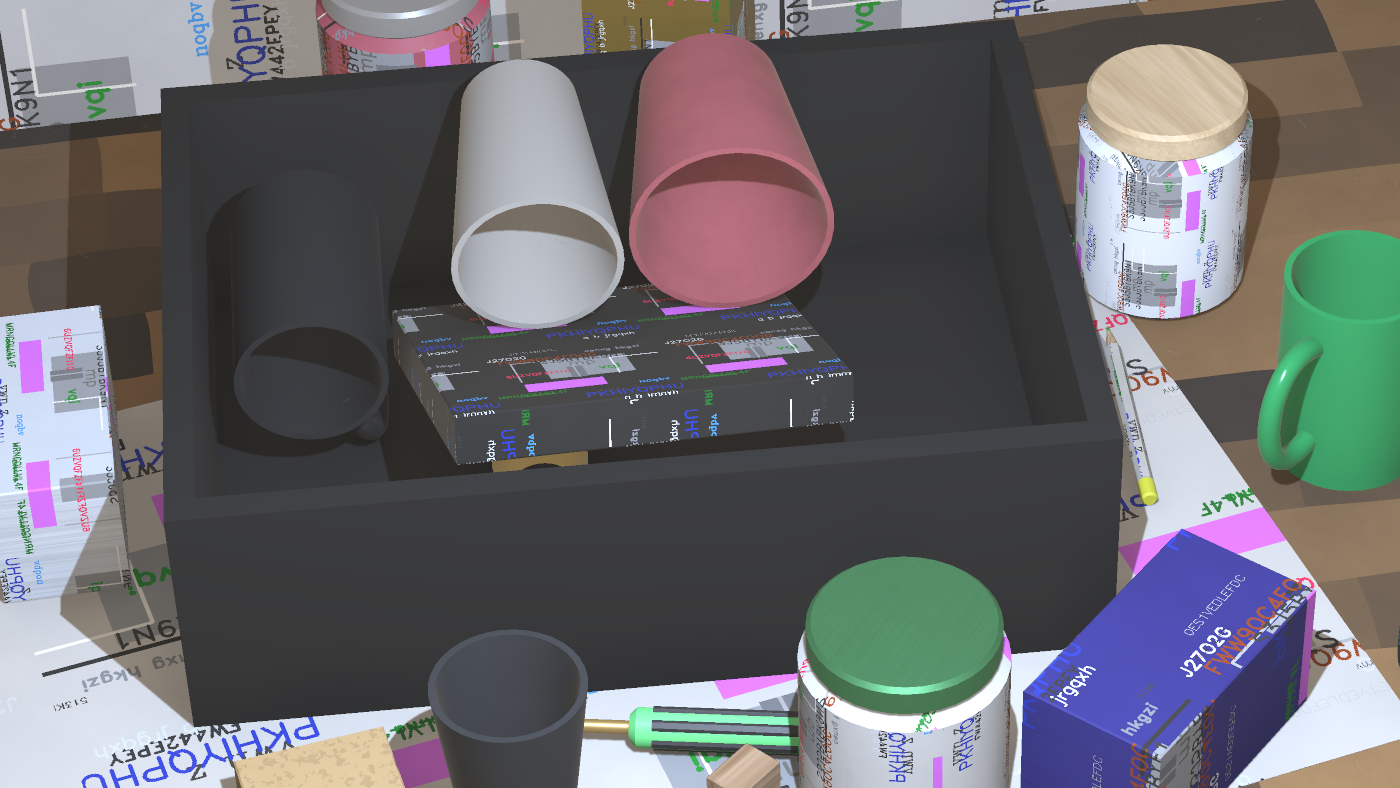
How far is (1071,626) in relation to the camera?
1.872 meters

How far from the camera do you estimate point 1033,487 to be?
1817mm

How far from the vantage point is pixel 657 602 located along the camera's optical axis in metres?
1.839

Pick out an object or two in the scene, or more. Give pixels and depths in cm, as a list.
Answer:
- mug (1337, 364): 190.7 cm
- screwdriver (706, 729): 182.7 cm

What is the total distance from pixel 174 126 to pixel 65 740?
0.992 ft

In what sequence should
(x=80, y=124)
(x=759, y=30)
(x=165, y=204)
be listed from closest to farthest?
(x=165, y=204), (x=80, y=124), (x=759, y=30)

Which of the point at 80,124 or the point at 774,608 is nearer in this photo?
the point at 774,608

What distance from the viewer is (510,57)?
2421 mm

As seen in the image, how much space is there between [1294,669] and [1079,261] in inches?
11.77

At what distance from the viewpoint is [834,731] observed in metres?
1.745

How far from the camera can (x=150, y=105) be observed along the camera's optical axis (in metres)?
2.405

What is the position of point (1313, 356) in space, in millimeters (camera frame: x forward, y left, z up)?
(1900, -270, 16)

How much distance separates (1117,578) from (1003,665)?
0.174 meters

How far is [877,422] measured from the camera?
1993mm

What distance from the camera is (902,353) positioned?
203.0 centimetres

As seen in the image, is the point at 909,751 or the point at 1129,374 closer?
the point at 909,751

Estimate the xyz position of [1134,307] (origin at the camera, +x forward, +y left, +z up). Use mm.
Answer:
(2038, -205, 41)

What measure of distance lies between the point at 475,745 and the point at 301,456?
289 millimetres
